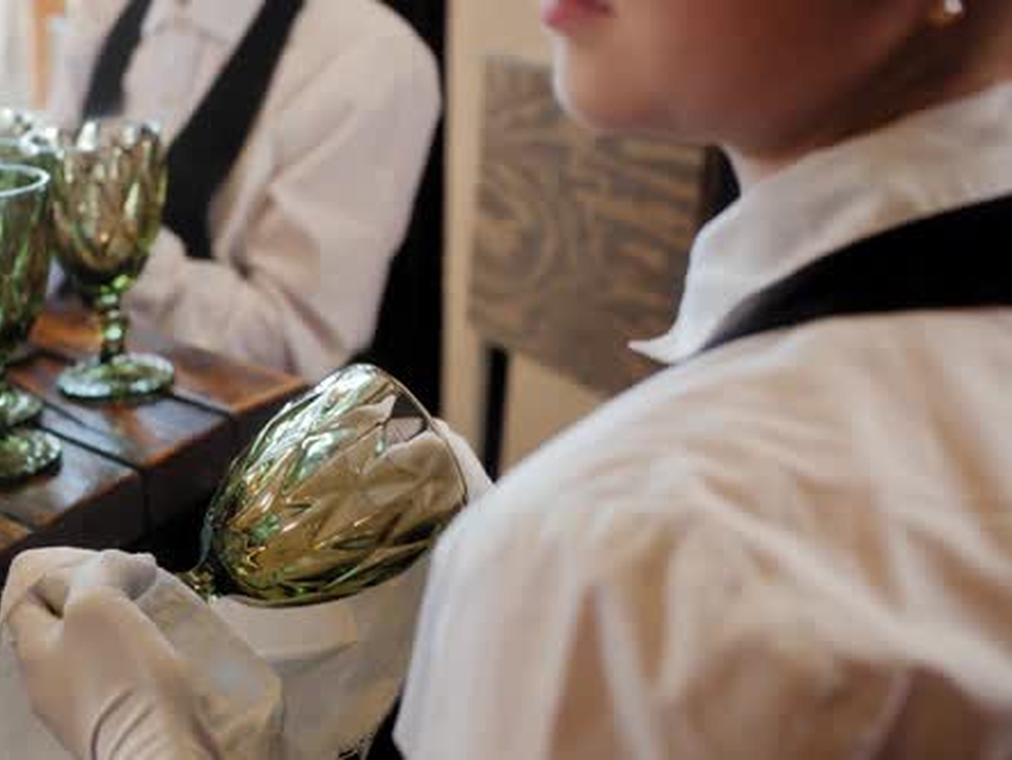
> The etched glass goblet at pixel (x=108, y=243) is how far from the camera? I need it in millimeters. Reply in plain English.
From the lens, the etched glass goblet at pixel (x=108, y=243) is about 1189 mm away.
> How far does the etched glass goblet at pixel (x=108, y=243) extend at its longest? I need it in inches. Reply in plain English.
In the real world, the longest dimension of the etched glass goblet at pixel (x=108, y=243) is about 6.4 in.
